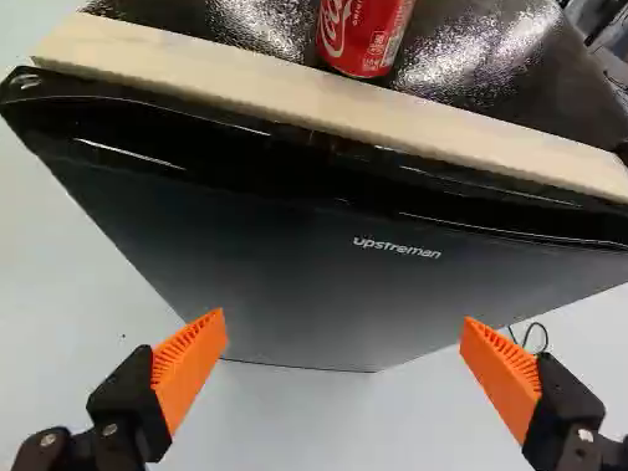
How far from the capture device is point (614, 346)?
3.425ft

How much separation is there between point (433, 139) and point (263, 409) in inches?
32.32

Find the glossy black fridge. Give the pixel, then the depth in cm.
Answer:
(297, 271), 28.1 cm

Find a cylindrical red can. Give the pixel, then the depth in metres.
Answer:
(368,9), 0.179 metres

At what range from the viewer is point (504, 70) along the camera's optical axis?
27.0 cm

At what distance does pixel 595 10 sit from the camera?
2.210 metres

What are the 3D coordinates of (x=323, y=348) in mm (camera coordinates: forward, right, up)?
(576, 20, -225)

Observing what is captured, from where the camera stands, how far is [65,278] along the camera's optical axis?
0.870 m

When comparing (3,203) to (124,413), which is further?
(3,203)

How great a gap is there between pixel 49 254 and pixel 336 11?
1.048 metres

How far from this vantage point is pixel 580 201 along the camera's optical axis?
7.88 inches

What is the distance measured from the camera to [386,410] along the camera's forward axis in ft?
2.709

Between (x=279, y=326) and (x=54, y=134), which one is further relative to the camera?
(x=279, y=326)

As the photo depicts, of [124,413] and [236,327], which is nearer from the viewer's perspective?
[124,413]

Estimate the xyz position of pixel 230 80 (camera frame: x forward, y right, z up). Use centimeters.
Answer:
(19.5, -5.0, 9.4)

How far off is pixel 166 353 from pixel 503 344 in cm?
16.4

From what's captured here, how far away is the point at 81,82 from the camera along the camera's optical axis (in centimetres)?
18.1

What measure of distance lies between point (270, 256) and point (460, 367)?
949 mm

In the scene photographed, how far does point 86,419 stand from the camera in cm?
70.9
